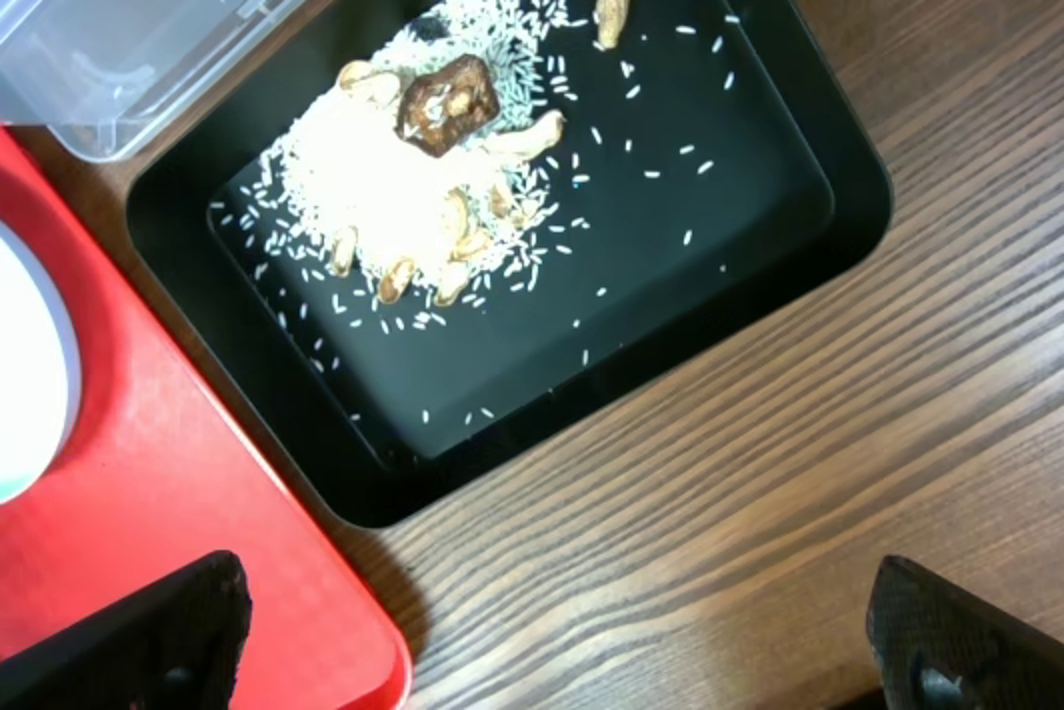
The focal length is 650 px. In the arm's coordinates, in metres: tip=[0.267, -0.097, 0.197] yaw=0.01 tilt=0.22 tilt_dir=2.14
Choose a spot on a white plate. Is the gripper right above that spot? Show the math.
White plate: at (1, 351)
Spot straight below the gripper: (613, 316)
Gap right in the picture ≈ -0.325 m
Gap up in the picture ≈ -0.027 m
Picture right, in the arm's axes = (cos(yaw), sin(yaw)) = (cos(0.01), sin(0.01)) = (1.000, 0.010)
Picture up, in the arm's axes = (-sin(yaw), cos(yaw)) = (-0.010, 1.000)
Move = gap right · picture right + gap up · picture up = -0.325 · (1.000, 0.010) + (-0.027) · (-0.010, 1.000) = (-0.325, -0.030) m
Goal = tip + move = (0.267, -0.097) + (-0.325, -0.030) = (-0.058, -0.127) m
Distance to move = √((-0.325)² + (-0.030)²) = 0.326 m
Lined up (within 0.02 m)? 0.326 ≥ 0.02, so no
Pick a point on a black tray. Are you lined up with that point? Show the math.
Black tray: at (785, 211)
Spot straight below the gripper: (613, 316)
Gap right in the picture ≈ 0.070 m
Gap up in the picture ≈ 0.047 m
Picture right, in the arm's axes = (cos(yaw), sin(yaw)) = (cos(0.01), sin(0.01)) = (1.000, 0.010)
Picture up, in the arm's axes = (-sin(yaw), cos(yaw)) = (-0.010, 1.000)
Move = gap right · picture right + gap up · picture up = 0.070 · (1.000, 0.010) + 0.047 · (-0.010, 1.000) = (0.070, 0.048) m
Goal = tip + move = (0.267, -0.097) + (0.070, 0.048) = (0.337, -0.049) m
Distance to move = √(0.070² + 0.048²) = 0.085 m
Lined up (within 0.02 m)? 0.085 ≥ 0.02, so no
